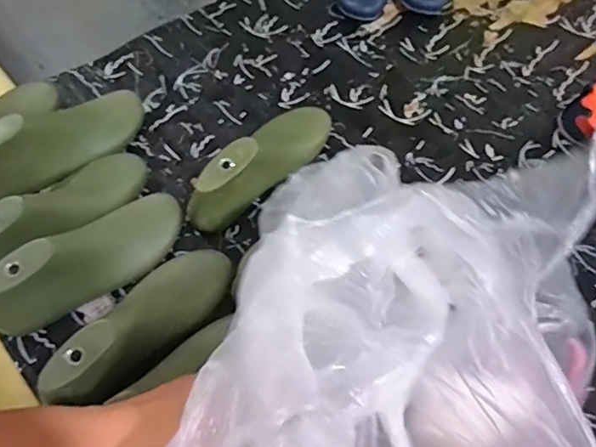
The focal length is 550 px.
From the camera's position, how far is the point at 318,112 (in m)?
0.72

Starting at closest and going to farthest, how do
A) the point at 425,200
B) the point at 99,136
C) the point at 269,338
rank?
the point at 269,338 → the point at 425,200 → the point at 99,136

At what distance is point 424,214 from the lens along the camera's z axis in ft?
1.18

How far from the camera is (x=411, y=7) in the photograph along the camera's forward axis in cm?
86.2

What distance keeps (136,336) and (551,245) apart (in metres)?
0.37

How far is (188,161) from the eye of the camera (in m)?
0.70

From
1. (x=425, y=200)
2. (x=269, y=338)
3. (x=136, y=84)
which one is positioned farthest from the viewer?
(x=136, y=84)

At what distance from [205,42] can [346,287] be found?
1.828ft

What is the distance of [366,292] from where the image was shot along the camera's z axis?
1.193 feet

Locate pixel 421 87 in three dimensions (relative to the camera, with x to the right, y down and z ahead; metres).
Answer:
(0.177, -0.197, 0.802)

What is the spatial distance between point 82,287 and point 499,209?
1.362ft

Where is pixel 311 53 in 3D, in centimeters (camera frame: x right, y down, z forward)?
(2.0, -25.0, 81.2)

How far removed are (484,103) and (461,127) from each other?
0.06 meters

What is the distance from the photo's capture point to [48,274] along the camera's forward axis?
0.53 metres

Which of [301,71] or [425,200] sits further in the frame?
[301,71]

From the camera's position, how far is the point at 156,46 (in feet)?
2.58

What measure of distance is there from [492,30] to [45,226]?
0.71 meters

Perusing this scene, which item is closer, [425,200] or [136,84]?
[425,200]

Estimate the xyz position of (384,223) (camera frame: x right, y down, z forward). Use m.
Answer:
(0.056, 0.000, 0.360)

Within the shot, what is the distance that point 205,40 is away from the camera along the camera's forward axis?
0.80m

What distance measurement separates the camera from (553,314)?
1.532 ft

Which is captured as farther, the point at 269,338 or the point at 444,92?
the point at 444,92

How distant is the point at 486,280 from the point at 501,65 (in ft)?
1.97
